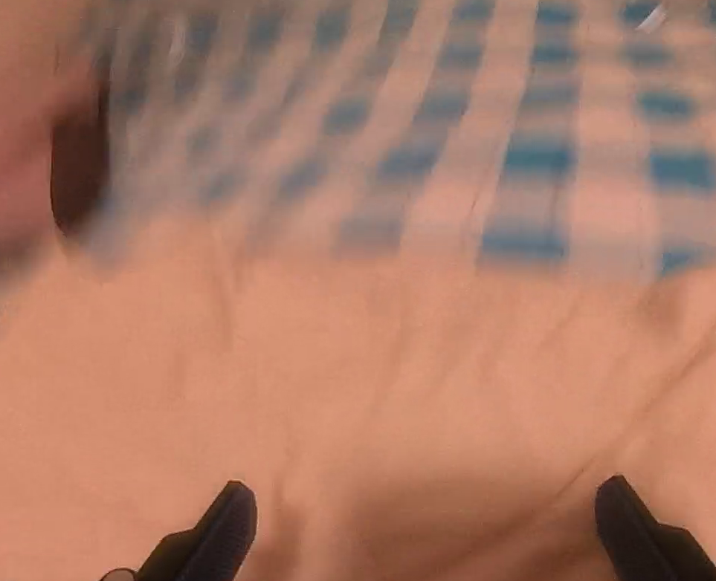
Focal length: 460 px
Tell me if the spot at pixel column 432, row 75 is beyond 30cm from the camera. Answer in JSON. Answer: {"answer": true}
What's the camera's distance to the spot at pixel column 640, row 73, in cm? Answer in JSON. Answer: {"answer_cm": 39.7}
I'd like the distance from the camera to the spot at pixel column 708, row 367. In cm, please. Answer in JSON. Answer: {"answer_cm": 18.0}
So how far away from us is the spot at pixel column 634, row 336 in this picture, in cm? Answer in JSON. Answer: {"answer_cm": 21.7}
